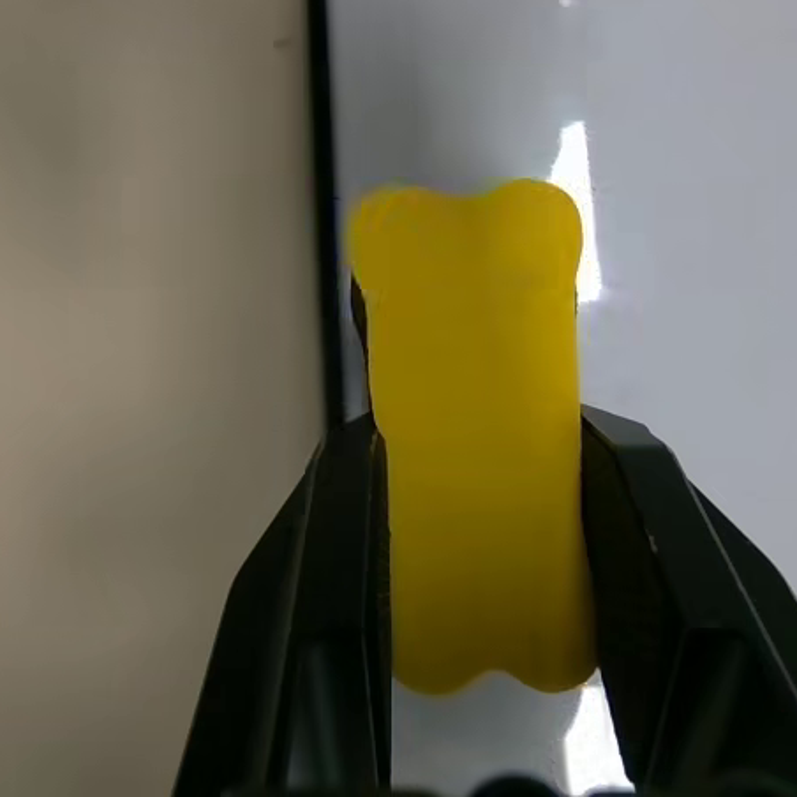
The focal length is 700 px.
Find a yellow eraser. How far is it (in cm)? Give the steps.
Location: (466, 277)
Endpoints: (464, 198), (479, 672)
Span in the image = sqrt((479 - 464)**2 + (672 - 198)**2) = 474 px
Physical span ~ 5.9 cm
Distance from the camera = focal length * physical span / span in the image = 700 * 5.9 / 474 = 8.7 cm
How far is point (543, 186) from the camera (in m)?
0.09
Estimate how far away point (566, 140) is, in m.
0.13
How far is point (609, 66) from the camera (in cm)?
13.2
